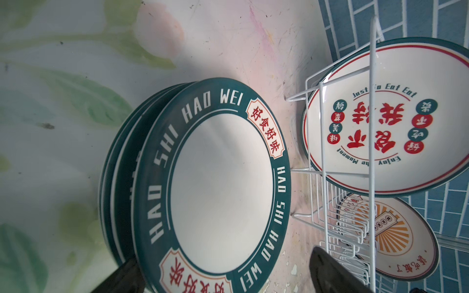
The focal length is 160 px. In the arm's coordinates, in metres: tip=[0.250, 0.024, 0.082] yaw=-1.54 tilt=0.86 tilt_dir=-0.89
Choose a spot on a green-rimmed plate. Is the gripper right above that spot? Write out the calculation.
Green-rimmed plate: pixel (210, 202)
Going straight down, the gripper lands at: (193, 235)
Error right in the picture ≈ 0.023 m
Error up in the picture ≈ 0.017 m
Picture right, in the arm's axes = (cos(yaw), sin(yaw)) = (cos(-1.54), sin(-1.54)) = (0.031, -1.000)
Picture up, in the arm's axes = (-sin(yaw), cos(yaw)) = (1.000, 0.031)
Move = error right * picture right + error up * picture up = 0.023 * (0.031, -1.000) + 0.017 * (1.000, 0.031) = (0.018, -0.022) m
New position = tip + move = (0.250, 0.024) + (0.018, -0.022) = (0.268, 0.002) m
Length of the move = sqrt(0.018^2 + (-0.022)^2) = 0.028 m
Lined up (within 0.02 m)? 0.028 >= 0.02, so no
